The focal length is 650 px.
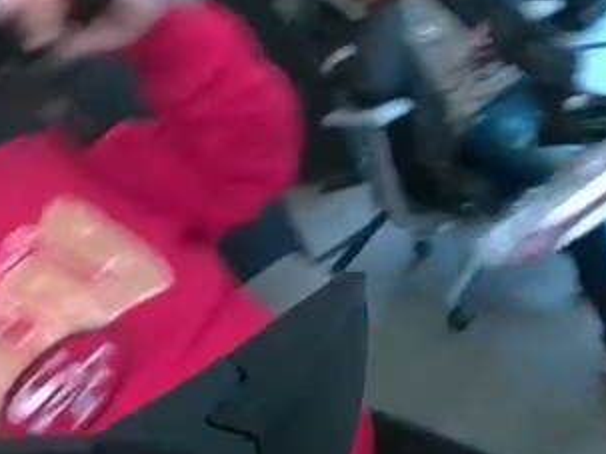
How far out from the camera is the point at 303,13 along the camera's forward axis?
5.594ft

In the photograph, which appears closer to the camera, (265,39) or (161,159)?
(161,159)

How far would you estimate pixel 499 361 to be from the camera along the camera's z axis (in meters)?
1.56

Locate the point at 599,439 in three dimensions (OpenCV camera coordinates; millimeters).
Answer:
(602, 437, 1255)

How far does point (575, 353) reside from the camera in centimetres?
145.5

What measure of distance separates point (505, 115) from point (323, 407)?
145.0cm

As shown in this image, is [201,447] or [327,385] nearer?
[201,447]

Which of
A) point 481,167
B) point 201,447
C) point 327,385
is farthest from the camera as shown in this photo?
point 481,167

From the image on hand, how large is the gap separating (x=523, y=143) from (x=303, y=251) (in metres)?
1.16

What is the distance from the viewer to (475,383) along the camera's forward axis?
1538 millimetres

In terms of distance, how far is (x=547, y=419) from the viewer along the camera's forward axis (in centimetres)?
135.6

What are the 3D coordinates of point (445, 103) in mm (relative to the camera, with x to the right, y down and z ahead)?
(344, -300, 1519)

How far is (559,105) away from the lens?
0.66 metres

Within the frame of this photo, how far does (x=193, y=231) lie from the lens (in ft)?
2.28

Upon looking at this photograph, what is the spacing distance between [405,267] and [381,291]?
0.12m

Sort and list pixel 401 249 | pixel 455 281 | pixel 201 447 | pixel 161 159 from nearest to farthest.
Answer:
pixel 201 447 < pixel 161 159 < pixel 455 281 < pixel 401 249

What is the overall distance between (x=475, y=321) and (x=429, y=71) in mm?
679

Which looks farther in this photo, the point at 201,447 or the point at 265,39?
the point at 265,39

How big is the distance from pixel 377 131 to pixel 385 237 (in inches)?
29.92

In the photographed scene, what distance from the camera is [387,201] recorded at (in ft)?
5.64

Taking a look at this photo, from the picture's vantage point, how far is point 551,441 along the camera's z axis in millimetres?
1313

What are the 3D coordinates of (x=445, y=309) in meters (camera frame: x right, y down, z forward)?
(0.405, 0.233, 1.813)

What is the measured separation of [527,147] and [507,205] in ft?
0.80
